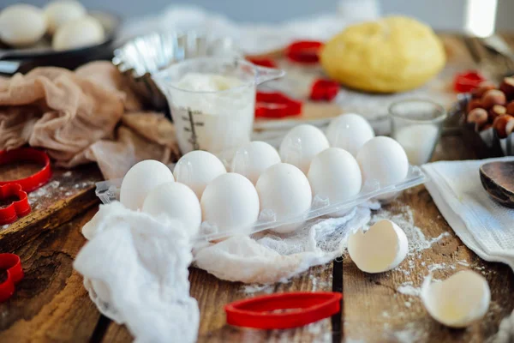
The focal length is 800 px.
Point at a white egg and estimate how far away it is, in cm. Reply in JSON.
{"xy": [284, 194], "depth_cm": 61.1}
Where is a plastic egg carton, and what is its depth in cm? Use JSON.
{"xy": [271, 217], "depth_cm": 61.4}
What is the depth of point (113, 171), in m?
0.71
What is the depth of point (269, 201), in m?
0.61
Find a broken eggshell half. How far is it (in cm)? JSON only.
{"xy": [457, 298], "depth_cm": 55.9}
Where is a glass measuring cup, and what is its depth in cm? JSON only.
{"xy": [213, 106], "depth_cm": 71.8}
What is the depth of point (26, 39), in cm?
91.5
